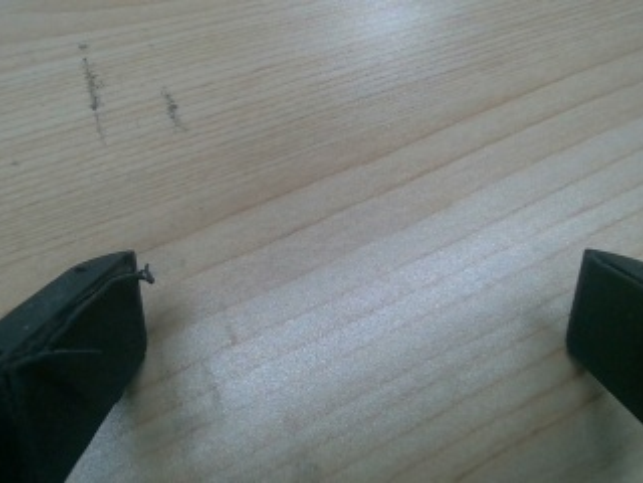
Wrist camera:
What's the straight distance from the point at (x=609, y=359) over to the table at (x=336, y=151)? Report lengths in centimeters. Around 8 cm, point to point.
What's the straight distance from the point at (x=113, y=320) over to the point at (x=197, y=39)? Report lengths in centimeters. Around 10 cm, point to point.
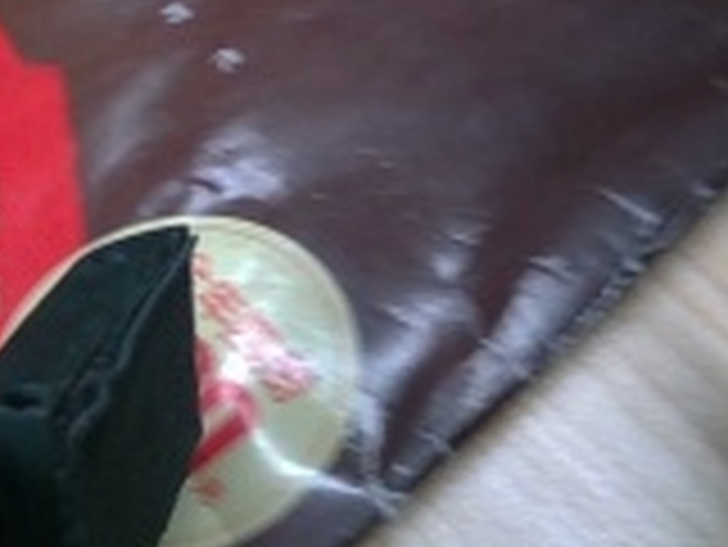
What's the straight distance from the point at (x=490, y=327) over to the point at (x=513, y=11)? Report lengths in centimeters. Around 5 cm, point to point.
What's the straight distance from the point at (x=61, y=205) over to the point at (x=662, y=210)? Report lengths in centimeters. Around 8 cm, point to point.
